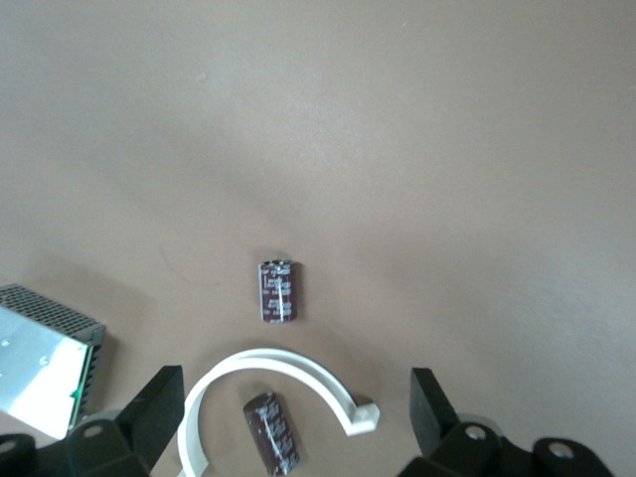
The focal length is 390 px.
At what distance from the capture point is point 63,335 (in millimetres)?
331

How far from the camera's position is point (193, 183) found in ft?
1.084

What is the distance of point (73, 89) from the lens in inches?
13.39

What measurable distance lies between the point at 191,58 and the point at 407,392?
0.330 m

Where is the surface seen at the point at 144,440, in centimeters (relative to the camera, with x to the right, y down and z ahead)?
(-5.5, 6.1, 11.8)

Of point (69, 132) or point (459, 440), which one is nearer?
point (459, 440)

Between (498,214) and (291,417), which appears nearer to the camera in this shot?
(498,214)

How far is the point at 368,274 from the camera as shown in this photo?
0.313 metres

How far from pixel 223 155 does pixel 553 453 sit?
0.295 meters

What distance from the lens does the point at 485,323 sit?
0.301 m

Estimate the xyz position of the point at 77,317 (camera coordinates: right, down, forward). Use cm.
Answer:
(-23.1, 7.1, 36.1)

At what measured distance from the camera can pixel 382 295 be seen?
31.3 centimetres

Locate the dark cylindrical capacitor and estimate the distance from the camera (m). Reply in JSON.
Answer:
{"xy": [277, 291], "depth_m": 0.298}

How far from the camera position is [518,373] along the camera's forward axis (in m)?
0.300

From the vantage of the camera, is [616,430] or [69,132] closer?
[616,430]

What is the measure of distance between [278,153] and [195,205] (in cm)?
8.7

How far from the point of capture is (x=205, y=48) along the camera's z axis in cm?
31.4

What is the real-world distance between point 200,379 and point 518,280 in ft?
0.937
